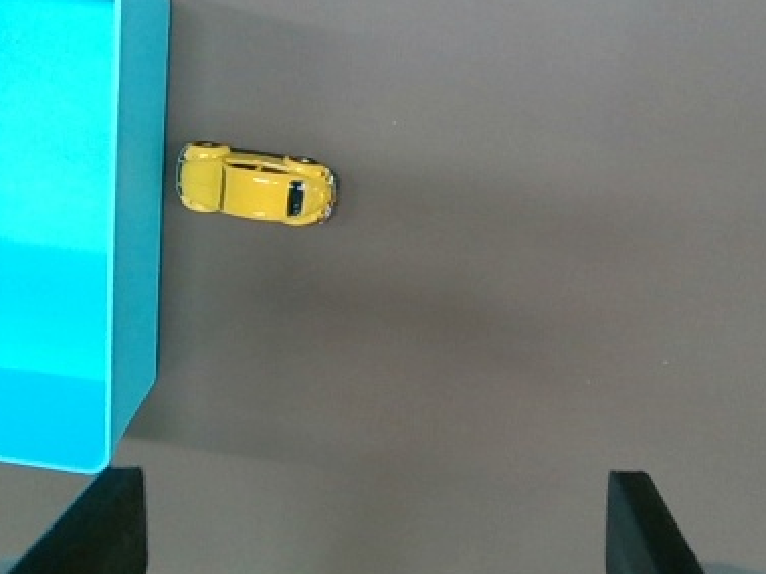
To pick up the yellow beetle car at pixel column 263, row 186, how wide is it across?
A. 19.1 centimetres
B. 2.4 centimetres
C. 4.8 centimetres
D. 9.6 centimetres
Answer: C
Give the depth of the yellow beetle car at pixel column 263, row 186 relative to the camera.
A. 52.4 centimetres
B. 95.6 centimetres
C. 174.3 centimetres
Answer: A
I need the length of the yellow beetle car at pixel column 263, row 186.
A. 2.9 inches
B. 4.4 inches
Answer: B
